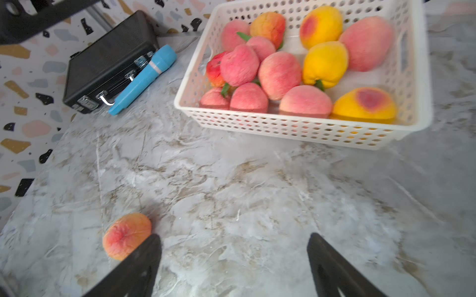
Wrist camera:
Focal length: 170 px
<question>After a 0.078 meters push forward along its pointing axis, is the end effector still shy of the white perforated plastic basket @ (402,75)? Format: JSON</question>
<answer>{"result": true}</answer>
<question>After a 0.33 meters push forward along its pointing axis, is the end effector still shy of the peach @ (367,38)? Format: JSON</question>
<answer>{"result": false}</answer>
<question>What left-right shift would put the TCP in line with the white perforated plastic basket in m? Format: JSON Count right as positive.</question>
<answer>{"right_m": 0.217}</answer>
